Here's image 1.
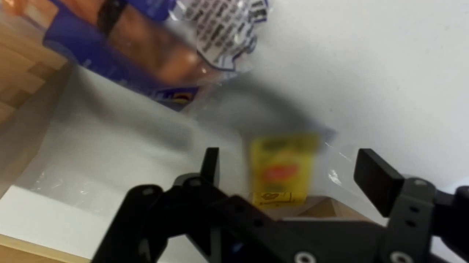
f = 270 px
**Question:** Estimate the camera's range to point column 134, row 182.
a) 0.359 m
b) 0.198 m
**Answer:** b) 0.198 m

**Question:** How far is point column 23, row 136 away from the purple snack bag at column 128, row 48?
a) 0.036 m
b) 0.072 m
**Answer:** b) 0.072 m

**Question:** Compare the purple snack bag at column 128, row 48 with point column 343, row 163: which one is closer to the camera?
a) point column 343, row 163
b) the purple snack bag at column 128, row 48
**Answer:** b) the purple snack bag at column 128, row 48

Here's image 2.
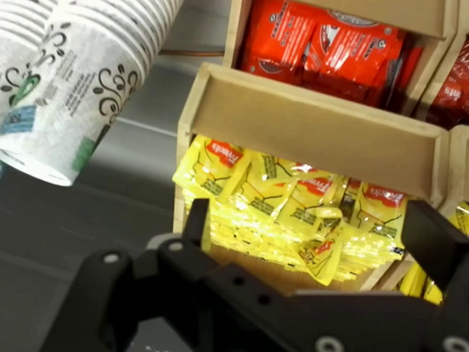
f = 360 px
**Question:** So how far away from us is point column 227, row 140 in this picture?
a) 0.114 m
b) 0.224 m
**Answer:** b) 0.224 m

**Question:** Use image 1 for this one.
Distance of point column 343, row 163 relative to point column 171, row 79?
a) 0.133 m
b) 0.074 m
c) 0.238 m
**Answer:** a) 0.133 m

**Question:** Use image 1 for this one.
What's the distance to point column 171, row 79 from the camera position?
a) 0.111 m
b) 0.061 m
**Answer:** a) 0.111 m

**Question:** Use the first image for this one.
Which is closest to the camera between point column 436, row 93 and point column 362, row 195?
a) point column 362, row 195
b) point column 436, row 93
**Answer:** b) point column 436, row 93

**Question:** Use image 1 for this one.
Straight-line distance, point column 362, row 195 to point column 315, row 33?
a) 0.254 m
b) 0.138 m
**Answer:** b) 0.138 m

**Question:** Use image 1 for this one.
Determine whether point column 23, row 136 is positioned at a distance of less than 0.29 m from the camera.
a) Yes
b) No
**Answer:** a) Yes

